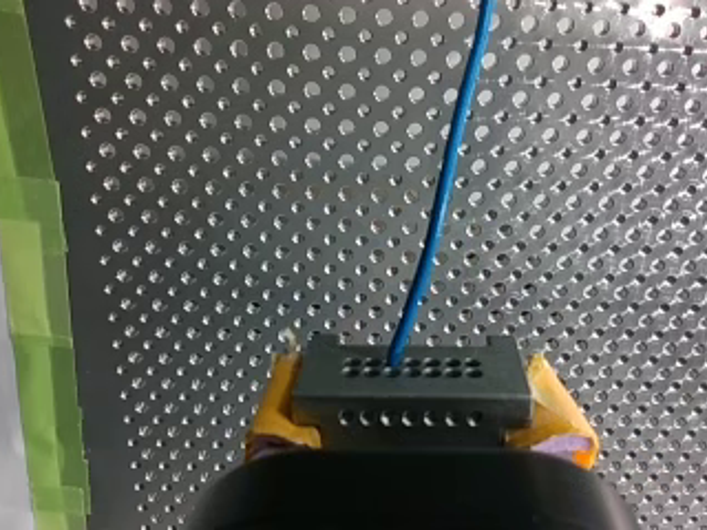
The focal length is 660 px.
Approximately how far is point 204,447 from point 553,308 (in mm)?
266

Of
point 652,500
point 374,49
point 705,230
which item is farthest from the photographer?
point 652,500

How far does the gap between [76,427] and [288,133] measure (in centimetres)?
26.3

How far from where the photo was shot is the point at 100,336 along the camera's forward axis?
45.4 centimetres

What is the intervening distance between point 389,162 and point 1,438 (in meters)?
0.342

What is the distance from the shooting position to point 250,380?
1.517 ft

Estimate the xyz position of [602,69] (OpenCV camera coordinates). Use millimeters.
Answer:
(141, -111, 373)

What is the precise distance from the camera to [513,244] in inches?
16.37

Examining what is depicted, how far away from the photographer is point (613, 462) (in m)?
0.480

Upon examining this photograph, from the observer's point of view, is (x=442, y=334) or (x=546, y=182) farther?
(x=442, y=334)

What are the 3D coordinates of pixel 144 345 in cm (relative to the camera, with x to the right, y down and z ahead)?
(-13.9, 5.4, 45.7)

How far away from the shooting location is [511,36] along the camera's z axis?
369 mm

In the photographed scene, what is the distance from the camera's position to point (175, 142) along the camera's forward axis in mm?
401

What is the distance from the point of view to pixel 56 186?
0.416 meters

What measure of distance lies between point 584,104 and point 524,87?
1.49 inches

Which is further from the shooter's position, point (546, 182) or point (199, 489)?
point (199, 489)

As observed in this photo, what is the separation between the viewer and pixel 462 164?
398 millimetres
